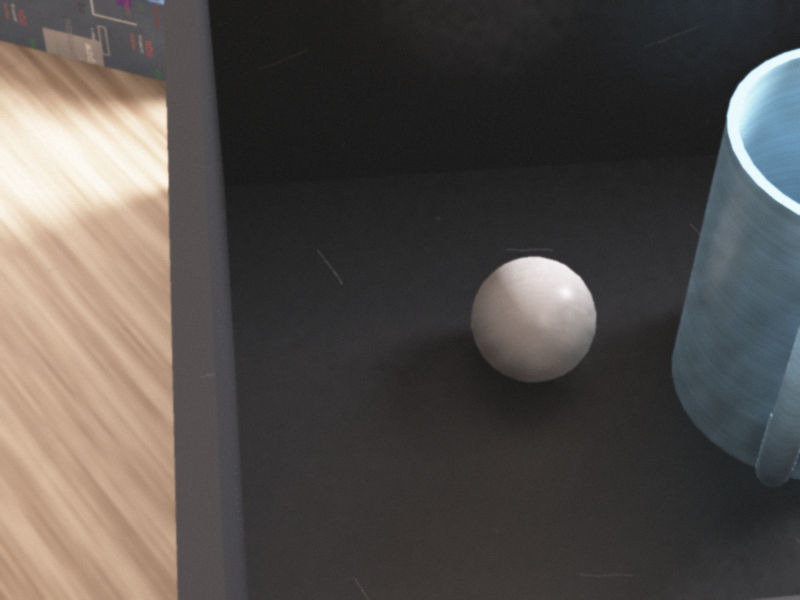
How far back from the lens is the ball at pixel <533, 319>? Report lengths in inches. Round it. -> 19 in
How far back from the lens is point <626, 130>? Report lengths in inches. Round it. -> 22 in
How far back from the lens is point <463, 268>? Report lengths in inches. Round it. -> 21 in
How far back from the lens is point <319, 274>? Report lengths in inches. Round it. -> 21 in
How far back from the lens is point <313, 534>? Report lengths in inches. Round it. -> 18 in
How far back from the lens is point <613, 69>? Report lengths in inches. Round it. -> 22 in
